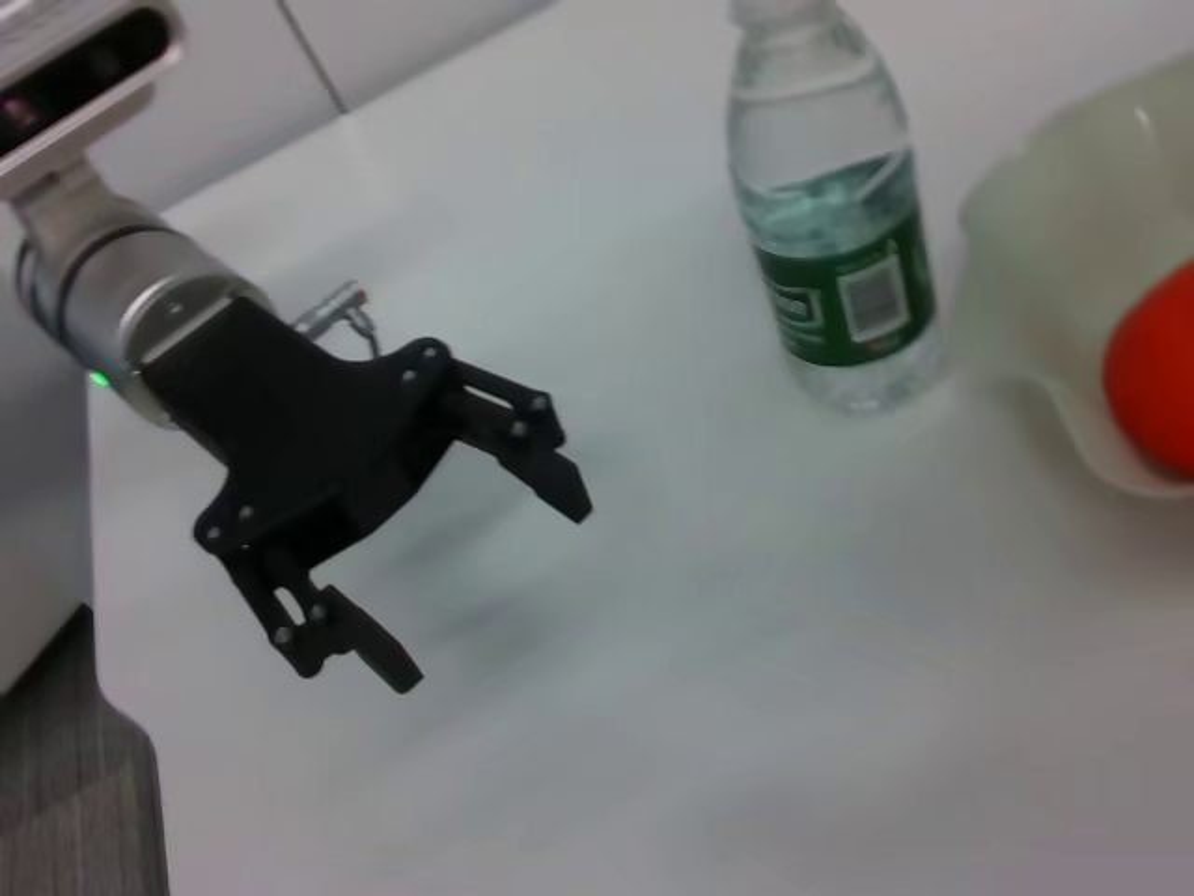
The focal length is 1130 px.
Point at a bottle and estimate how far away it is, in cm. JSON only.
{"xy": [823, 167], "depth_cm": 36.0}
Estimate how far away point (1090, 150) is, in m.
0.427
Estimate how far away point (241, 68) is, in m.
0.746
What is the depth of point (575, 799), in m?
0.371
